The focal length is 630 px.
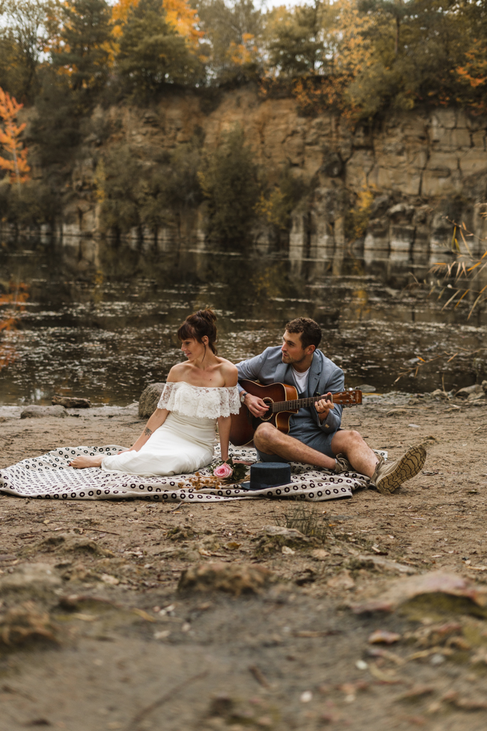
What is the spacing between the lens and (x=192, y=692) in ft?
5.63

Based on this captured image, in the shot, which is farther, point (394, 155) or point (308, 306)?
point (394, 155)

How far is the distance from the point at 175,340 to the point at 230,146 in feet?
129

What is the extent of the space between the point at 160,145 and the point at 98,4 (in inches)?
531

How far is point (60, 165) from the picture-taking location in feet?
188

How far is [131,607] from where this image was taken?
2.27m

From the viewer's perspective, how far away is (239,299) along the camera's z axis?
18.7m

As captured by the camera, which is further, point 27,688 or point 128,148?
point 128,148

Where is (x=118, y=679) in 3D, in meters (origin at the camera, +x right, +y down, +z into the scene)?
(-0.35, 0.88, 1.76)

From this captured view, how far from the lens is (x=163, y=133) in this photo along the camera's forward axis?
177 ft

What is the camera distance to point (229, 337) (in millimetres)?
13070

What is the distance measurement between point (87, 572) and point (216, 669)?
1.03 metres

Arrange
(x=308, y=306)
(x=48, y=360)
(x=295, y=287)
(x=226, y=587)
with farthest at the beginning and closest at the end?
(x=295, y=287) → (x=308, y=306) → (x=48, y=360) → (x=226, y=587)

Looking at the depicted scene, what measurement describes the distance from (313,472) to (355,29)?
4908cm

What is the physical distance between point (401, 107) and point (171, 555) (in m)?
47.5

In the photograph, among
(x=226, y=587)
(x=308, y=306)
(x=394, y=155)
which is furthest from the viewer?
(x=394, y=155)

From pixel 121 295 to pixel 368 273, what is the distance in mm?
13073

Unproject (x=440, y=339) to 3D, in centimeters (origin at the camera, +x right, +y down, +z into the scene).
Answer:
(420, -56, 1345)

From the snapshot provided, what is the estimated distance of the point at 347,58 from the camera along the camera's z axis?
47469mm

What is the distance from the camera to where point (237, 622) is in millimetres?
2105

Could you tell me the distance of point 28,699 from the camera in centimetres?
171

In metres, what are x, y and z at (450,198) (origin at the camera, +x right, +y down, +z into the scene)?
(13.84, -11.15, 42.03)

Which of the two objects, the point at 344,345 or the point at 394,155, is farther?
the point at 394,155
